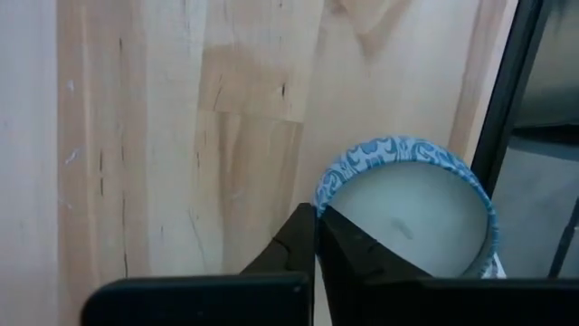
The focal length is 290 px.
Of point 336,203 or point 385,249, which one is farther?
point 336,203

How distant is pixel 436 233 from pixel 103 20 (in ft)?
0.53

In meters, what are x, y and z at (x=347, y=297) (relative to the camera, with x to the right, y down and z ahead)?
(0.013, 0.031, 0.068)

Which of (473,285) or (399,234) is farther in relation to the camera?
(399,234)

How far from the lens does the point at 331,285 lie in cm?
8.3

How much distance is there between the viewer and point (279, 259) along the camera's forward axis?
0.216 ft

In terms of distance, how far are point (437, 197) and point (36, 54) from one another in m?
0.17

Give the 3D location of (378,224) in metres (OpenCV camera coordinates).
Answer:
(0.033, 0.023, 0.112)

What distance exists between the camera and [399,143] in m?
0.10

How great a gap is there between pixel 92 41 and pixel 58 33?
1.2 cm

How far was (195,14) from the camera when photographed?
0.436 feet

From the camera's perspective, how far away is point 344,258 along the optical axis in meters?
0.07

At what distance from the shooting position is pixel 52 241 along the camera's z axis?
0.13 meters

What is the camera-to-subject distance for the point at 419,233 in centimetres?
11.3

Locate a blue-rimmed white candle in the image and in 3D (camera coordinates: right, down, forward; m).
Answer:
(412, 213), at (0.046, 0.018, 0.111)

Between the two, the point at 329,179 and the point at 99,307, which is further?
the point at 329,179

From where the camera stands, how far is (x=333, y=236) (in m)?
0.08

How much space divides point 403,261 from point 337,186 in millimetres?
36
